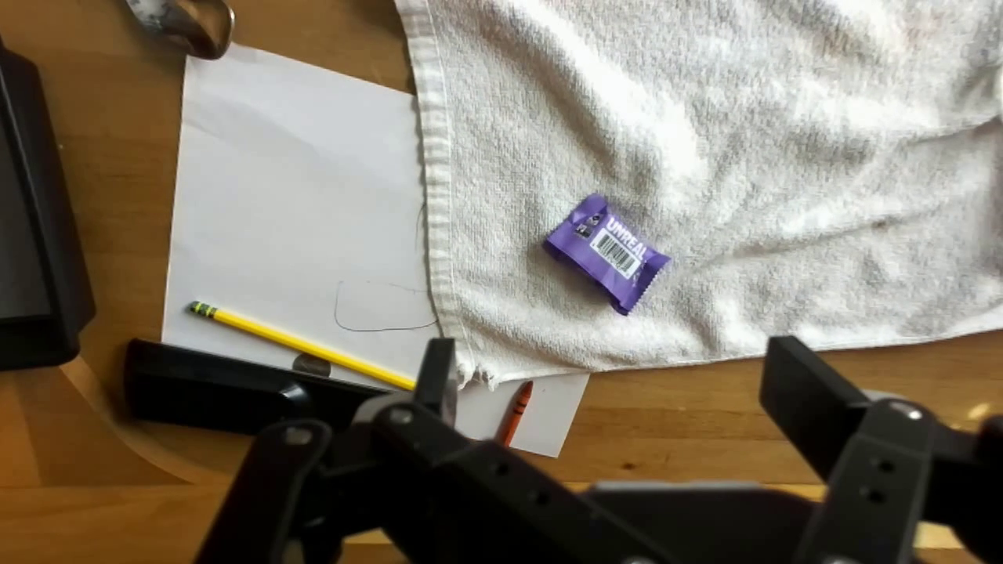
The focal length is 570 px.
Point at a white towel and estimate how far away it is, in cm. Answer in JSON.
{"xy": [778, 128], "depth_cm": 33.9}
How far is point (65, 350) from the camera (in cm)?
31.1
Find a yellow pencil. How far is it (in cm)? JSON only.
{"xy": [200, 308], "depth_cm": 36.3}
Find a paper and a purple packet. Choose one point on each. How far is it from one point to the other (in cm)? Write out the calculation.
Paper: pixel (298, 236), depth ~ 35.5 cm
Purple packet: pixel (593, 244), depth ~ 34.8 cm
Offset across the image ~ 18.1 cm
Depth offset = 35.5 - 34.8 = 0.7 cm
Total distance = sqrt(offset across the image**2 + depth offset**2) = sqrt(18.1**2 + 0.7**2) = 18.1 cm
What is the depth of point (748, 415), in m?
0.418
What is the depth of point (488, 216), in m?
0.354
